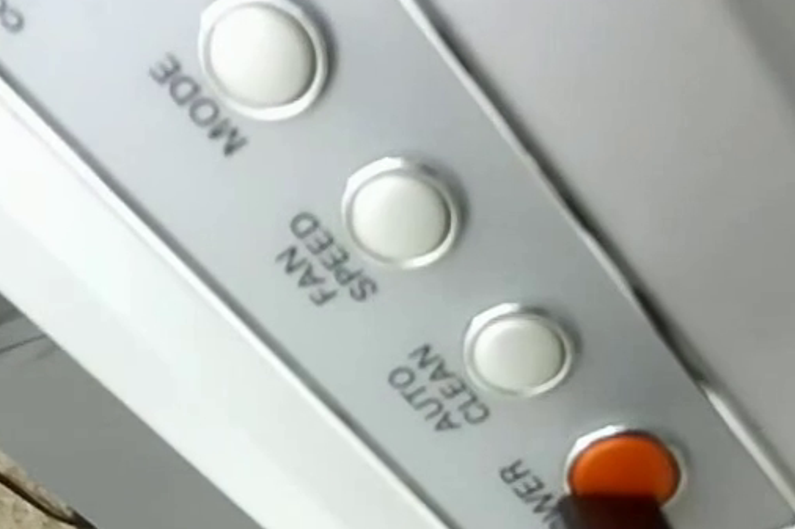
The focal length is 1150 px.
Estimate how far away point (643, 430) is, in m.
0.165
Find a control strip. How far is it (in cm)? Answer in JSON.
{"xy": [332, 135], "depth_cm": 14.2}
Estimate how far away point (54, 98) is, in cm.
14.3
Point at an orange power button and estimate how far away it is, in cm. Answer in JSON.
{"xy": [622, 463], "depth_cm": 16.7}
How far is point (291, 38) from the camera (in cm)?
13.4
